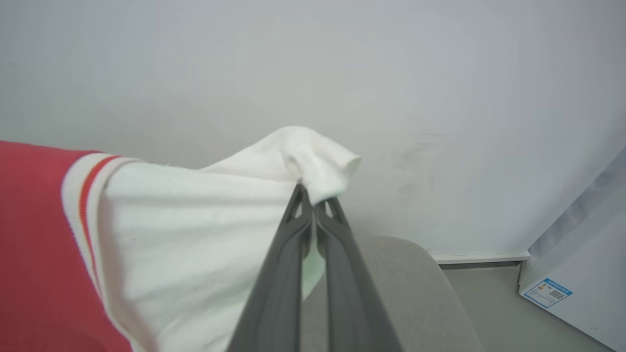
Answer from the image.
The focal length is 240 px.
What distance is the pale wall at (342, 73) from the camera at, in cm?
approximately 40.2 centimetres
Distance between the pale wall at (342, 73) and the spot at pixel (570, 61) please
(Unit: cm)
approximately 43.2 centimetres
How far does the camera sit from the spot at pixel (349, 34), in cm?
approximately 36.9 centimetres
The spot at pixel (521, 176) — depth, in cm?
approximately 57.0 centimetres
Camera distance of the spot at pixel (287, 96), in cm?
approximately 41.8 centimetres
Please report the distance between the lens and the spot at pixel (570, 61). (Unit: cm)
approximately 41.2 centimetres
